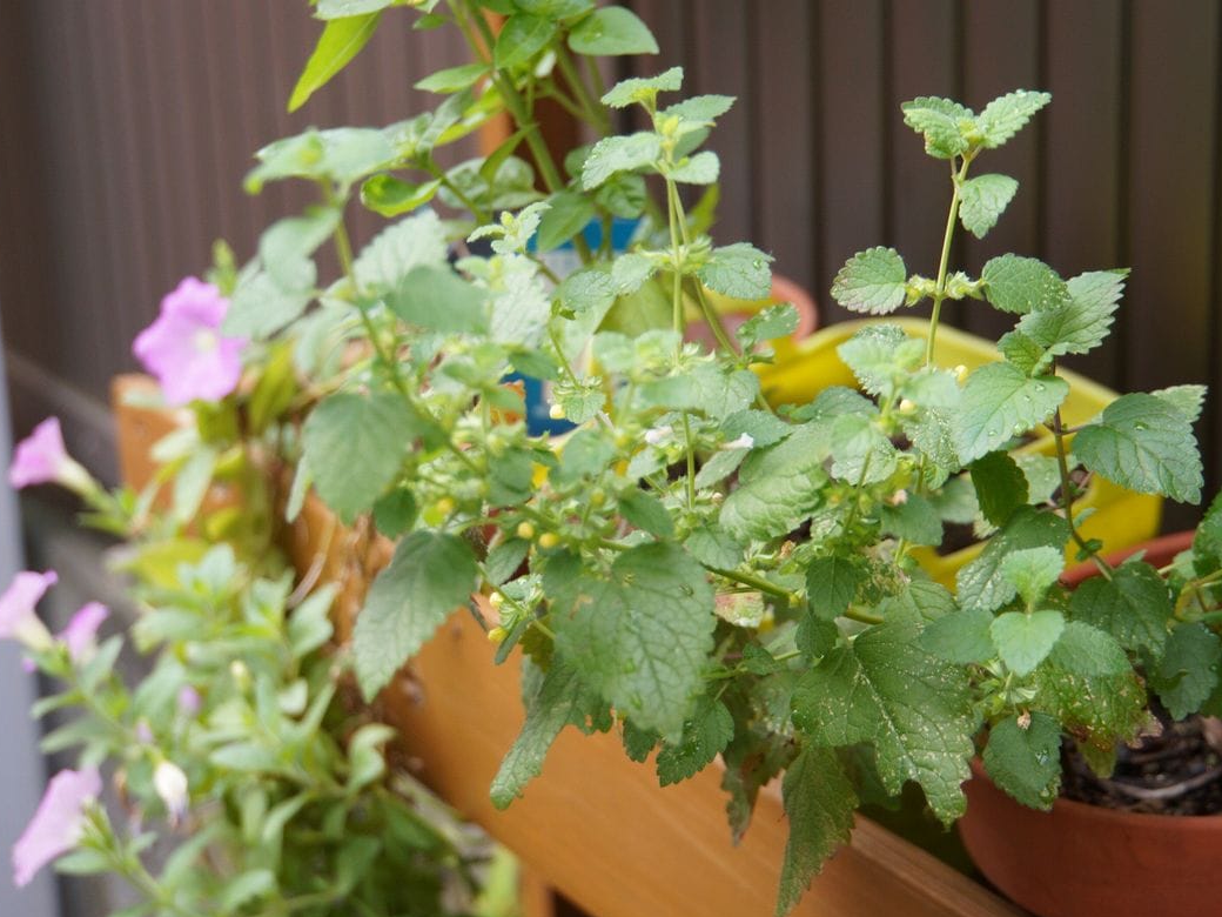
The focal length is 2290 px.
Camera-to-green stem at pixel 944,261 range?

68.3 cm

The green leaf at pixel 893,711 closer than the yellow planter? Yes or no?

yes

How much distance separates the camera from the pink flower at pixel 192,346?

113.0 cm

